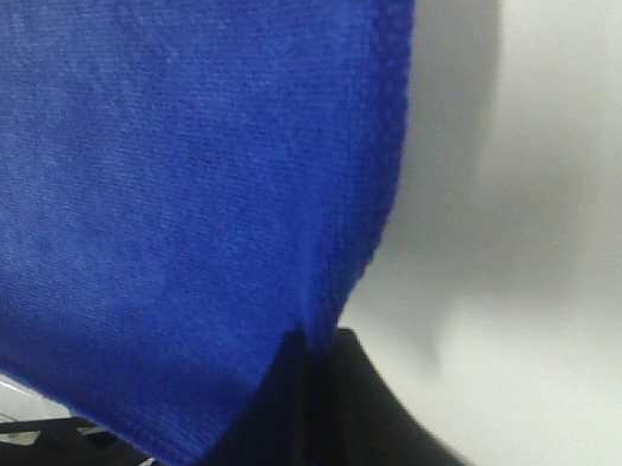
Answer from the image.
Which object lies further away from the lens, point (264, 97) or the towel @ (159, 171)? towel @ (159, 171)
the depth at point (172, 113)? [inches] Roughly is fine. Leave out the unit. 6
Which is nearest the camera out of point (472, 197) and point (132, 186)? point (472, 197)
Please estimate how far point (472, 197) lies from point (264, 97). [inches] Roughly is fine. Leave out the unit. 2
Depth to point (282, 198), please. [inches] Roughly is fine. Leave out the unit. 6
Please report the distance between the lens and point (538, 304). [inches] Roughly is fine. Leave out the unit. 5
